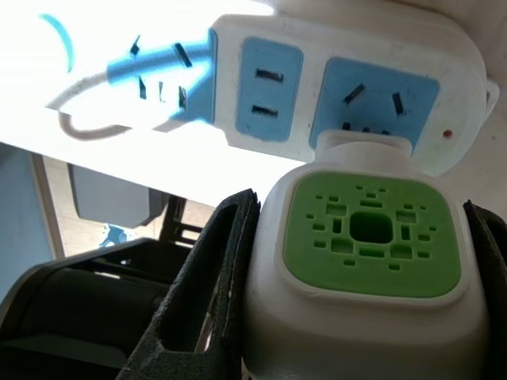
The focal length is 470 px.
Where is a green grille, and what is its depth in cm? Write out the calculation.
Pixel: (372, 241)
Edge pixels: (286, 226), (457, 243)
Apparent span = sqrt((457 - 286)**2 + (243 - 226)**2) = 172 px
Physical span ~ 3.3 cm
Distance from the camera = focal length * physical span / apparent span = 470 * 3.3 / 172 = 9.0 cm
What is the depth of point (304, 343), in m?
0.082
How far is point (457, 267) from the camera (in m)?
0.088
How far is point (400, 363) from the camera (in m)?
0.082
